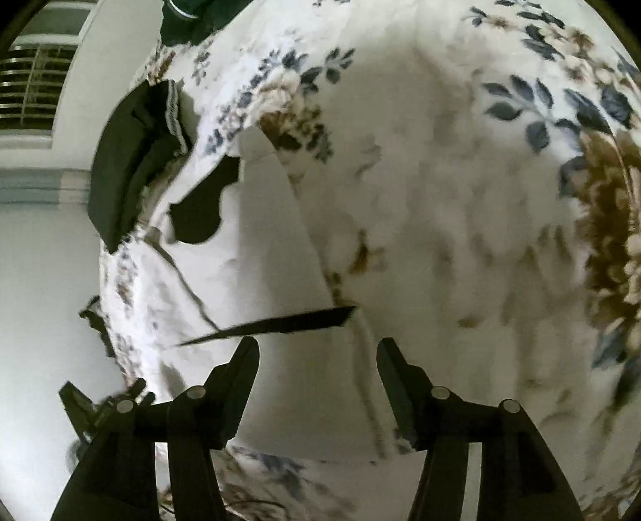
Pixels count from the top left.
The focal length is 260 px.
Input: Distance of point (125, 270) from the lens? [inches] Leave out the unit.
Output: 20.5
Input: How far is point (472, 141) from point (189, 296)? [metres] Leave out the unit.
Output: 0.356
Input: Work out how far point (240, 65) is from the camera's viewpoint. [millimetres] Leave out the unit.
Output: 275
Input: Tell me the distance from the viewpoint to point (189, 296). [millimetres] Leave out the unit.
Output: 316
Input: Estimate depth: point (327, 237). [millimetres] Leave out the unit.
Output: 198
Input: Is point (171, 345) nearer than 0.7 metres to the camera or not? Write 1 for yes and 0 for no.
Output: 1
